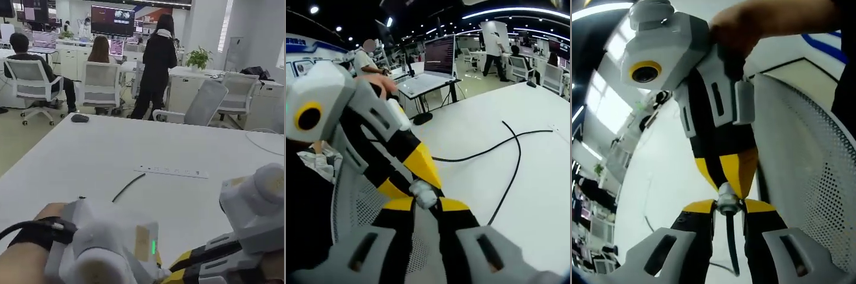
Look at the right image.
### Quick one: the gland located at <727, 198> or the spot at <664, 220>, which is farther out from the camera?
It's the spot at <664, 220>.

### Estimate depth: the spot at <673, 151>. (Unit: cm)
Roughly 65.2 cm from the viewpoint.

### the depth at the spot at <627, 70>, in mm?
About 75 mm from the camera.

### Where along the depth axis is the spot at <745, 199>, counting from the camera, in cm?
10.6 cm from the camera.

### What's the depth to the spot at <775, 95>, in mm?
Approximately 166 mm.

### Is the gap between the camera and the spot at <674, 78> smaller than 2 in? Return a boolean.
false

